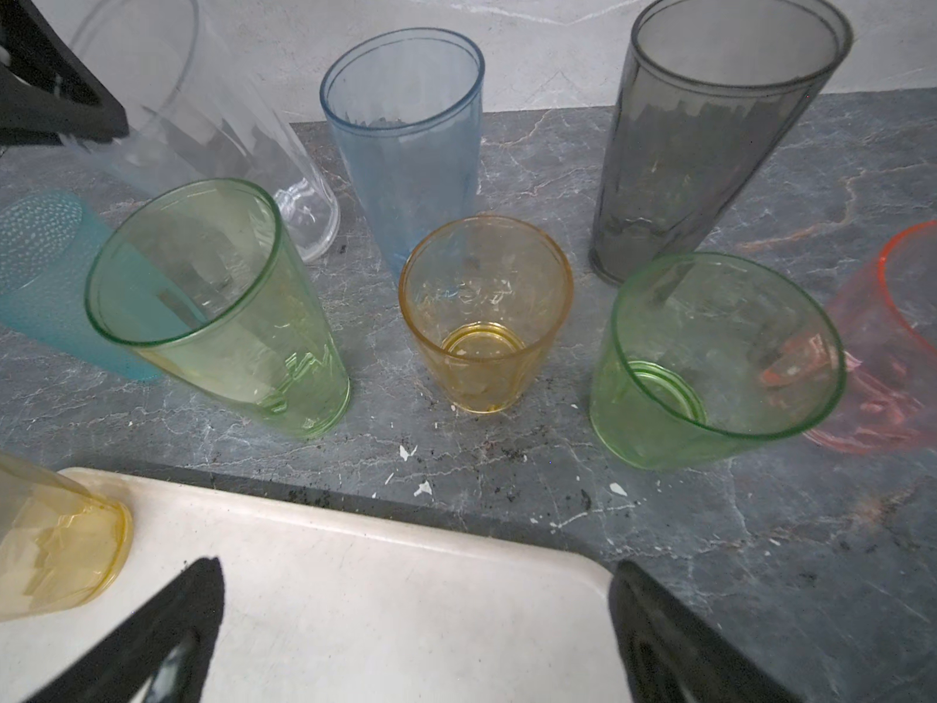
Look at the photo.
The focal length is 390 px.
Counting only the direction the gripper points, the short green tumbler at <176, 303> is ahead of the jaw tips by 11.6 centimeters.
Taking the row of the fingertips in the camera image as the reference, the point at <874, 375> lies above it.
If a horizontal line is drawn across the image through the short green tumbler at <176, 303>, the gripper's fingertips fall below it.
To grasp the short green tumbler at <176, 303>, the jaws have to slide left.
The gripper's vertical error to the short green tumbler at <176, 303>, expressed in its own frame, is 2.3 centimeters up.
